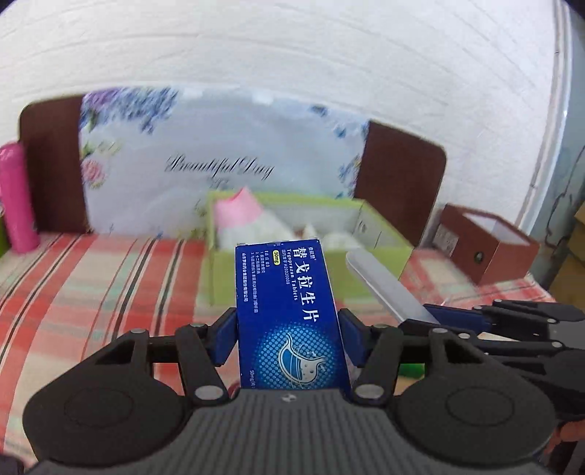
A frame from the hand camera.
- What is the distance between the camera and point (423, 150) in centimeters? Just the number.
= 46.8
- Please report the distance between the lens and point (201, 347). I need it in centimeters. Just the number.
= 8.3
- Answer this for the image: point (324, 113) closer to the camera than point (247, 338)?
= No
- Check: point (401, 268) nearer than 20cm to camera?
= No
- What distance separates point (113, 179) from the camera in centimeters? Just the number.
= 37.2
- In this picture, how far from the camera is point (238, 116) in centimeters? Just the number.
= 37.4
